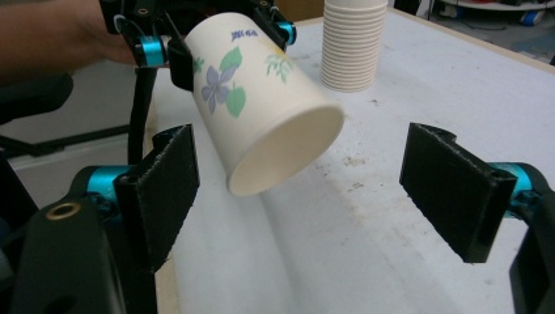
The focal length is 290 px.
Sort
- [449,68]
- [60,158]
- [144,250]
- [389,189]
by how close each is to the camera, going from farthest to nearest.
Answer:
[60,158]
[449,68]
[389,189]
[144,250]

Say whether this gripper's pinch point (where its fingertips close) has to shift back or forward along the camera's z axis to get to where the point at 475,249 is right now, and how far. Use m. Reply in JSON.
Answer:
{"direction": "back", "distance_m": 0.037}

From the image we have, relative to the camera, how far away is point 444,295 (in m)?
0.179

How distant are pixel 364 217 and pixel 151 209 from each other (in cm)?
18.9

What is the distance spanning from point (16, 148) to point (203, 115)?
1.654 m

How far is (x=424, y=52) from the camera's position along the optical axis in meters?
0.444

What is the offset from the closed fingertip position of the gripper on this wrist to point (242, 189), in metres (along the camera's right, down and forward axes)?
(-0.026, 0.010, 0.032)

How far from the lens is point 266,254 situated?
20.9 centimetres

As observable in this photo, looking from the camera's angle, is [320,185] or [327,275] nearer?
[327,275]

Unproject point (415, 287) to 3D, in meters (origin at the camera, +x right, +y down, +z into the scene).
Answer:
(0.090, 0.085, 0.184)

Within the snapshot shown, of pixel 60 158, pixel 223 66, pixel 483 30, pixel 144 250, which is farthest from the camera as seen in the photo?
pixel 483 30

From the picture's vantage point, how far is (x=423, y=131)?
0.095 metres

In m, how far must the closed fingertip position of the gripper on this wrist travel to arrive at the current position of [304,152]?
0.043

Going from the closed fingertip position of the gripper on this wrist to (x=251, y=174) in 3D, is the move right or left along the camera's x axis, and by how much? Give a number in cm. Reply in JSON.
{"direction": "left", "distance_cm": 2.2}

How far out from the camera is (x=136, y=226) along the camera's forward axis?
6.8 centimetres

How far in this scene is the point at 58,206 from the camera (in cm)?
6.4

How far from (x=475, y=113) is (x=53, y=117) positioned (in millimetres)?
2016

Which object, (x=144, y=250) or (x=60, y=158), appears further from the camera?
(x=60, y=158)

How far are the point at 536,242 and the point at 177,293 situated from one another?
0.638 ft

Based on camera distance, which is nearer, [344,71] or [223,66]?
[223,66]

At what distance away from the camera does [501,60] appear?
41.0cm

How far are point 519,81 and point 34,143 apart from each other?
1.888m

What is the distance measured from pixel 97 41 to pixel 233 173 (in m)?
0.225

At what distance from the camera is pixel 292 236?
0.219 m

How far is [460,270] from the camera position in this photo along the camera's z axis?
7.48 inches

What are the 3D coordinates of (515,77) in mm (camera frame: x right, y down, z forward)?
(312, -103, 370)

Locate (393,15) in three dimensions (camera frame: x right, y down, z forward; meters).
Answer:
(0.243, -0.296, 0.591)
